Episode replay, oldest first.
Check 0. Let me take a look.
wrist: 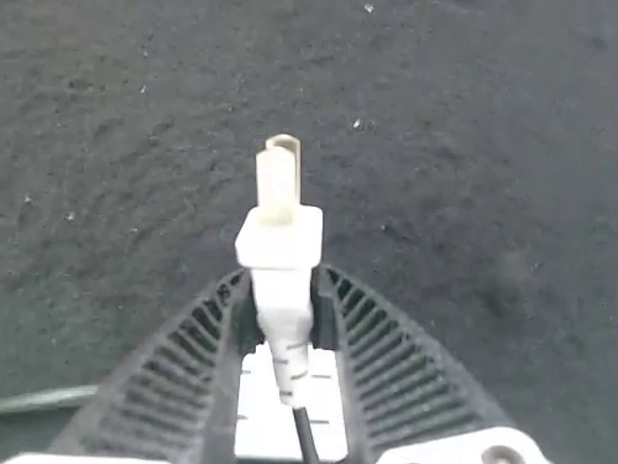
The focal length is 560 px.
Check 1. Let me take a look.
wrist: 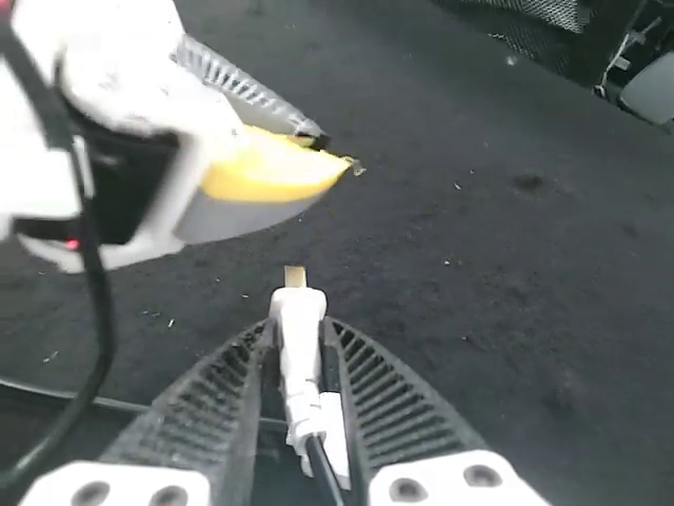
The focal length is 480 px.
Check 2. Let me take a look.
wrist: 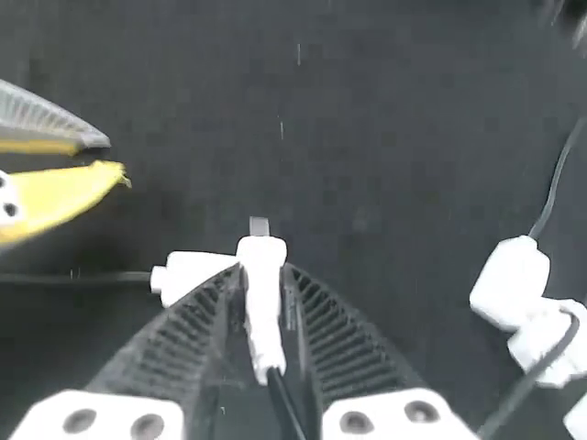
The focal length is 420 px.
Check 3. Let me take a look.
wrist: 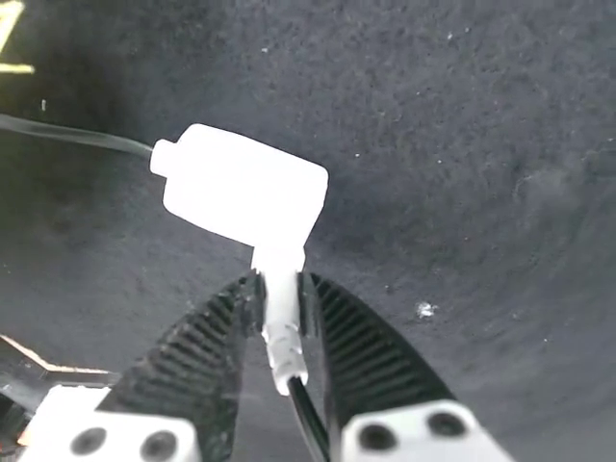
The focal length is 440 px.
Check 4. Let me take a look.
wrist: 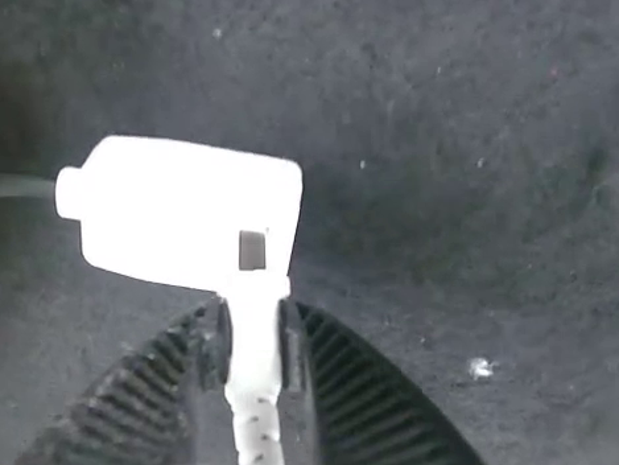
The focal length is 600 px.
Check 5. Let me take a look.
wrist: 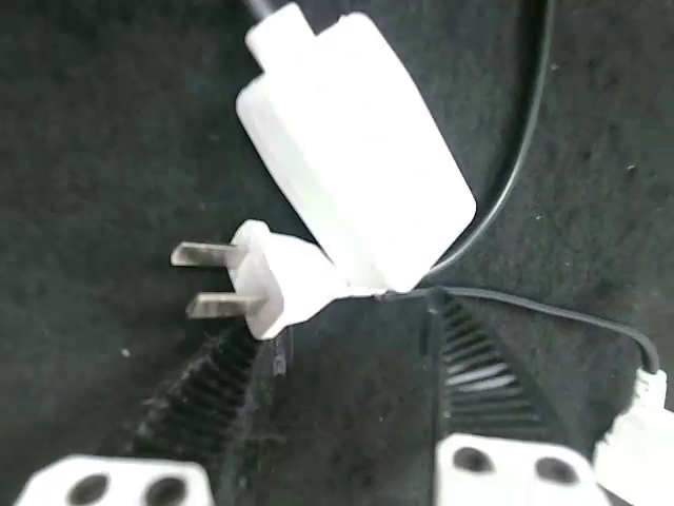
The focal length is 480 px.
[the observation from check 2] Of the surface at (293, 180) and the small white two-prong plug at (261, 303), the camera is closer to the small white two-prong plug at (261, 303).
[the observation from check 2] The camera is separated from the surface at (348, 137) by 10.6 inches.
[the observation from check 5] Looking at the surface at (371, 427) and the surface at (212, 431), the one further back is the surface at (371, 427).
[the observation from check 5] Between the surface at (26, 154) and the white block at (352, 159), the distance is 2.4 inches.
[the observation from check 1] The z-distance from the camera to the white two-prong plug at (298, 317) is 4.7 inches.
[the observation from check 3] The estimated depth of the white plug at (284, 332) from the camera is 4.6 inches.
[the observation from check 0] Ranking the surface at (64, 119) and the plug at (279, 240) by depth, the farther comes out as the surface at (64, 119).
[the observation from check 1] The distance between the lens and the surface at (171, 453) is 3.1 inches.
